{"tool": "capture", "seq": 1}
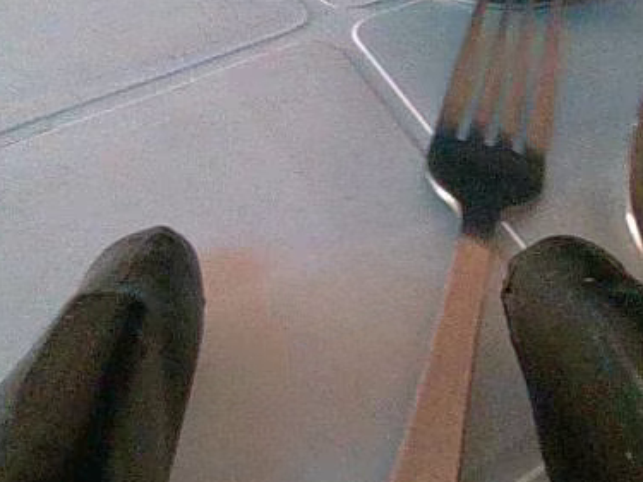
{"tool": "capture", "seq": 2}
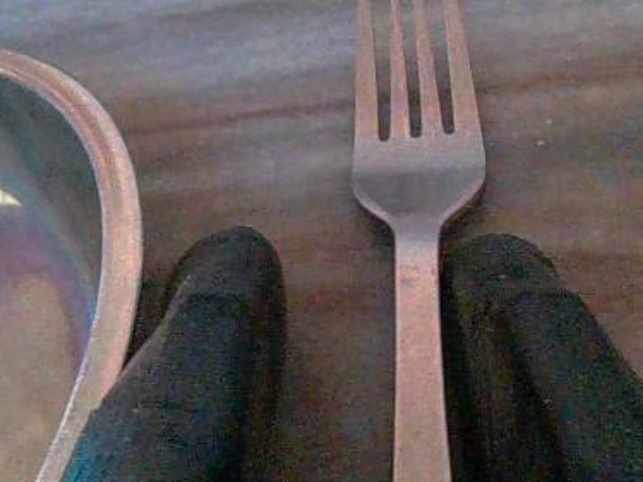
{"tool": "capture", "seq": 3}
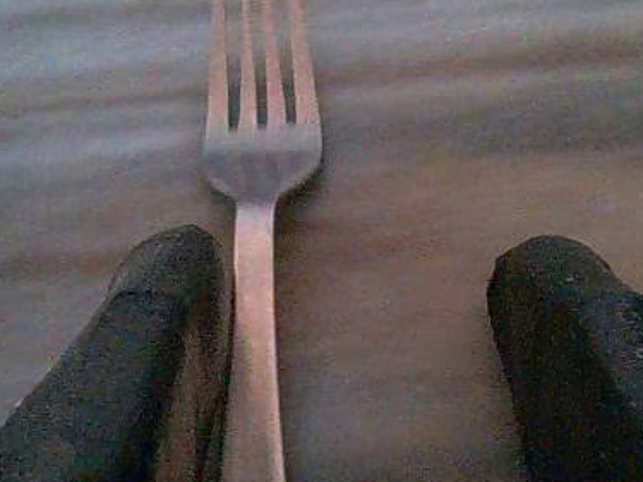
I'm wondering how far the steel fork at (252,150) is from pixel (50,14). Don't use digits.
eighty millimetres
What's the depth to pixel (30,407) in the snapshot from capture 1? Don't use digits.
sixty-one millimetres
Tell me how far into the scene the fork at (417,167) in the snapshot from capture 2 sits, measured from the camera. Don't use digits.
one hundred thirteen millimetres
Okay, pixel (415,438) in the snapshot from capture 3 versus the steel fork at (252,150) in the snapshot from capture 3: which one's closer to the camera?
pixel (415,438) in the snapshot from capture 3
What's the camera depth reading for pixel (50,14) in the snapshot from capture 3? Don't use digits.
one hundred seventy millimetres
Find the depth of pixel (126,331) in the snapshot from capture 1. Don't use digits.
sixty-nine millimetres
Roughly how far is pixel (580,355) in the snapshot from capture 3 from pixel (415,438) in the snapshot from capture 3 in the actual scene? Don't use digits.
twenty-seven millimetres
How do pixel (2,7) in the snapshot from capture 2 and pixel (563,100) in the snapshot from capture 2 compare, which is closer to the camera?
pixel (563,100) in the snapshot from capture 2
